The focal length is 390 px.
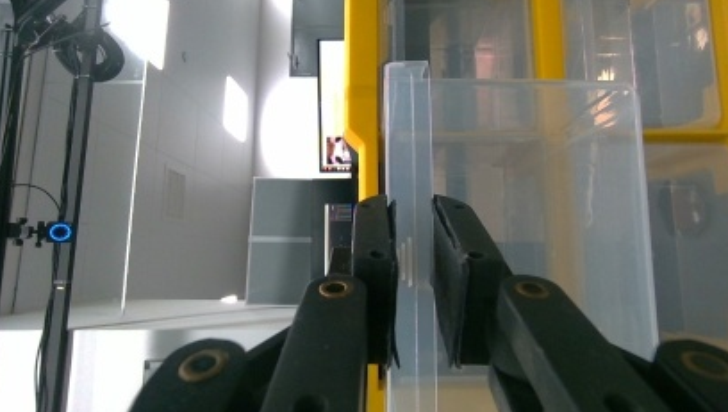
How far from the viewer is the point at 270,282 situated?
83.34 inches

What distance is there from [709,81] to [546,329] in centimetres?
22.1

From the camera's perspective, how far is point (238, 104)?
13.350 feet

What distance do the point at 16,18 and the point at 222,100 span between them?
2.537 m

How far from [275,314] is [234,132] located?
263.0 centimetres

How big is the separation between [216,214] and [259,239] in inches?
63.22

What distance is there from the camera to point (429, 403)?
0.084 m

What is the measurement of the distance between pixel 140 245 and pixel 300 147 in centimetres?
216.1

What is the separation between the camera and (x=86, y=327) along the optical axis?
141.6 centimetres

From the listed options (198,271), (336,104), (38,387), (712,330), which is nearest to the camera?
(712,330)

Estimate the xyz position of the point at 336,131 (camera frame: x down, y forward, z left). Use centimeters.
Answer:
(-35.4, 183.7, 13.0)

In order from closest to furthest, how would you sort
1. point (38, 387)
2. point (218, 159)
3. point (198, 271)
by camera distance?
point (38, 387) < point (198, 271) < point (218, 159)

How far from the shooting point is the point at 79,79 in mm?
1451

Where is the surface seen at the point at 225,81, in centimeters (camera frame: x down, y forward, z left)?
(-123.5, 384.3, 136.6)

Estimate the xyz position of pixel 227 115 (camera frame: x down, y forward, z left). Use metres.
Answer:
(-0.896, 3.829, 1.342)

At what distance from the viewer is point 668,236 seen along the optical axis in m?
0.186

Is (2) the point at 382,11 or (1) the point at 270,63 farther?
(1) the point at 270,63

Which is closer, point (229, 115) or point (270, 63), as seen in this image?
point (229, 115)

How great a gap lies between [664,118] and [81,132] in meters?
1.729

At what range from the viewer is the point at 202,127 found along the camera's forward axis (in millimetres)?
3387

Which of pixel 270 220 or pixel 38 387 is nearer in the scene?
pixel 38 387

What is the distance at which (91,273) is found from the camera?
212.5 cm

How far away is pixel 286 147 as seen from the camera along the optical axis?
14.360 ft
